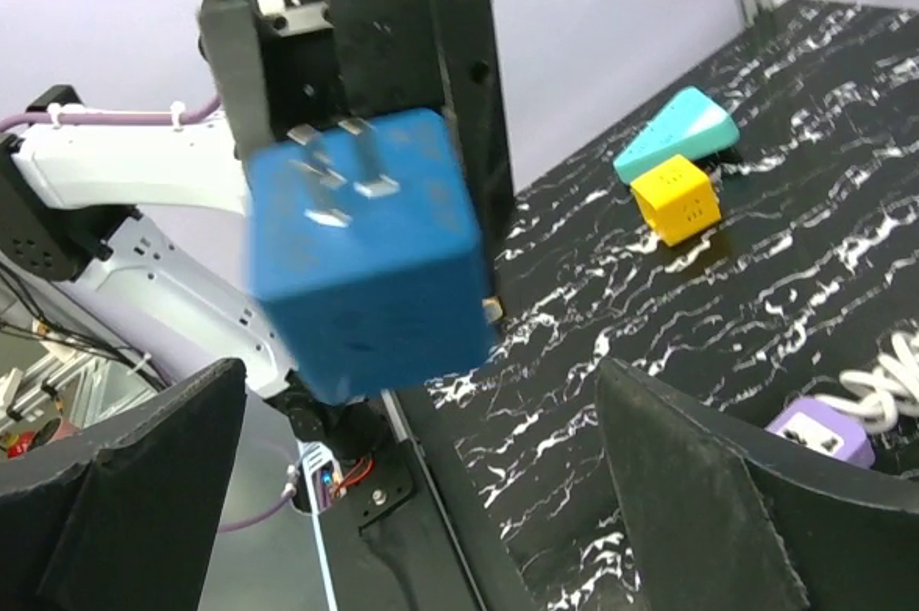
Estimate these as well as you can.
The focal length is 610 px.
- Asked to hand over the right-hand one of the two as seen in the picture, which would you give, the blue socket block located at 373,300 or the purple power strip?
Options: the purple power strip | the blue socket block
- the purple power strip
- Is pulling the blue socket block located at 373,300 to the left in the photo a way to move it away from the purple power strip?
Options: yes | no
- yes
- Ranking the objects by how close they appear to the image's bottom edge, closest first, does the blue socket block located at 373,300 rank above the purple power strip?
Options: no | yes
- no
- If the photo is trimmed a little at a time from the bottom, which of the purple power strip or the blue socket block located at 373,300 gets cut off first?
Options: the purple power strip | the blue socket block
- the purple power strip
